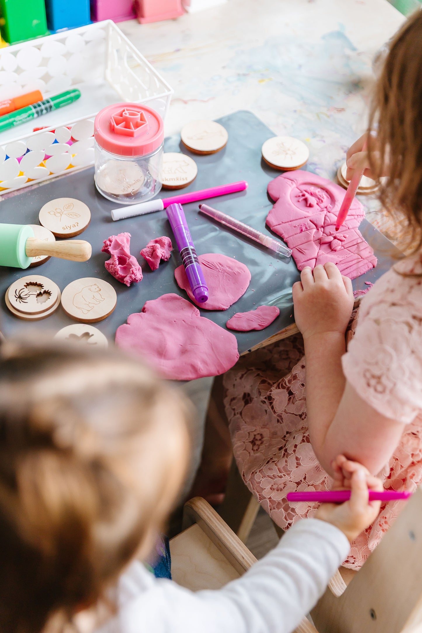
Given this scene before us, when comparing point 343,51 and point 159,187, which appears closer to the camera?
point 159,187

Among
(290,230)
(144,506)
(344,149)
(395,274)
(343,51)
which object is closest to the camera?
(144,506)

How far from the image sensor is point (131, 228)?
27.8 inches

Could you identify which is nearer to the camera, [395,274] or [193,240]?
[395,274]

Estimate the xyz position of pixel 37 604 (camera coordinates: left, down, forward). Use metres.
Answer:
(0.13, 0.22, 0.38)

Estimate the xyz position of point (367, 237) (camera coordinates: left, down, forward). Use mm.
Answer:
(-235, -118, 747)

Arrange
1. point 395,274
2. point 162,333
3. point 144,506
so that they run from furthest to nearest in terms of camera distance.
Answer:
point 162,333 → point 395,274 → point 144,506

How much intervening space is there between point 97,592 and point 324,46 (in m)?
1.10

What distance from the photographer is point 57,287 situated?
62 cm

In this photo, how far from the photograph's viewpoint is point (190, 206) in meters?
0.75

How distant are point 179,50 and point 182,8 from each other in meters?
0.14

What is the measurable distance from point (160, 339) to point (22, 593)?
1.00 ft

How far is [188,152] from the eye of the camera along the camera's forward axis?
0.81m

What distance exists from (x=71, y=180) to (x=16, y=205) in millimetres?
92

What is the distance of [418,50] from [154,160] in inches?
16.4

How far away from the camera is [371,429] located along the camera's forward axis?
46 centimetres

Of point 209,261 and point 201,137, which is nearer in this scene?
point 209,261

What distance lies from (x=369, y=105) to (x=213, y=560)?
1.91 feet

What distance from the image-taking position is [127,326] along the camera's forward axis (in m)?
0.61

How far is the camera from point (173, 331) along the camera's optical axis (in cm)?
62

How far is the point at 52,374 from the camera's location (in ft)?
1.21

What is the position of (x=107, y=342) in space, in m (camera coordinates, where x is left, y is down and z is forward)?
(0.12, 0.03, 0.59)

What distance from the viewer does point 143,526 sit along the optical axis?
387mm
